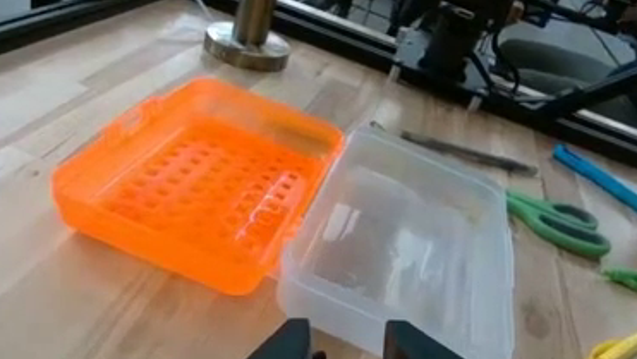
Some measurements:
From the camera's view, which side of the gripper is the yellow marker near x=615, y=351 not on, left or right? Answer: left
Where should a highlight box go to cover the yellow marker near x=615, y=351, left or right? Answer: right
